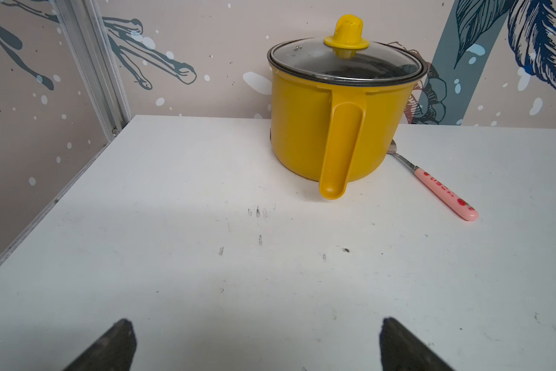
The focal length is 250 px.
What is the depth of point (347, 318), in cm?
19.6
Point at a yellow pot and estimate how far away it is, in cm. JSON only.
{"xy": [334, 125], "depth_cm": 22.0}
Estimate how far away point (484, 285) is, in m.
0.216
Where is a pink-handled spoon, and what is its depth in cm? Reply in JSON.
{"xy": [440, 189], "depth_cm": 29.1}
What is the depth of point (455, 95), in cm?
43.3
